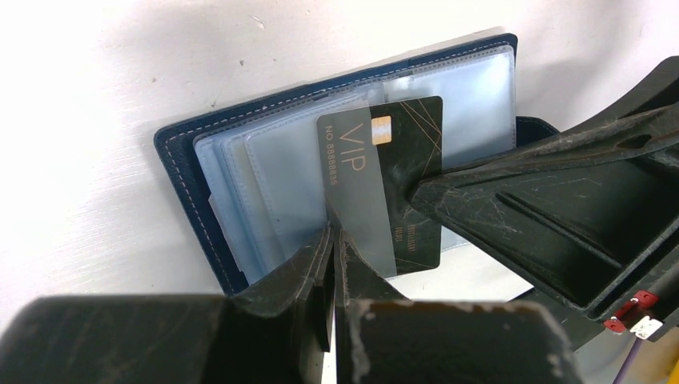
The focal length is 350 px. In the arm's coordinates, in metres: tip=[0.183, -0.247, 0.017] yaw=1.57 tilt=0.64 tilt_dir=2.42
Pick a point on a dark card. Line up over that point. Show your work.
Dark card: at (380, 139)
Going straight down, the gripper lands at: (324, 224)
Error right in the picture: about 0.022 m
Error up in the picture: about 0.039 m
Picture right, in the arm's axes = (cos(yaw), sin(yaw)) = (cos(1.57), sin(1.57)) = (0.001, 1.000)
Picture up, in the arm's axes = (-sin(yaw), cos(yaw)) = (-1.000, 0.001)
Move = error right * picture right + error up * picture up = 0.022 * (0.001, 1.000) + 0.039 * (-1.000, 0.001) = (-0.039, 0.022) m
Target = tip + move = (0.183, -0.247) + (-0.039, 0.022) = (0.144, -0.225) m
Length of the move = sqrt((-0.039)^2 + 0.022^2) = 0.045 m
Lined up already (within 0.02 m)? 0.045 >= 0.02, so no
